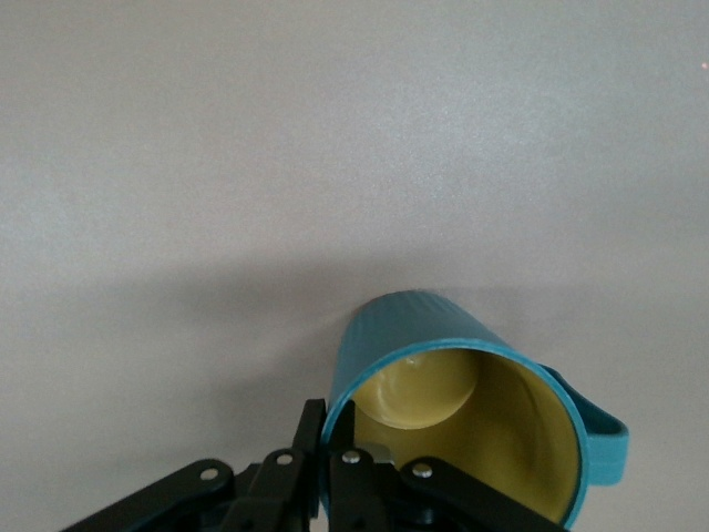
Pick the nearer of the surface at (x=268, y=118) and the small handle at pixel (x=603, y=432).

small handle at pixel (x=603, y=432)

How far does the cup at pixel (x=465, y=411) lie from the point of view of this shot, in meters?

0.207

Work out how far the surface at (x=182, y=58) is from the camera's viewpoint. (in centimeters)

20.3

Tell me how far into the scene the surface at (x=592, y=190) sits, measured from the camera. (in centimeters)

20.4

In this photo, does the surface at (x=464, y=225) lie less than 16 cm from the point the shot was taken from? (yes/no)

no

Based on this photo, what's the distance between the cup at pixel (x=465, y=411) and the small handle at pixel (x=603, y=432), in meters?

0.075

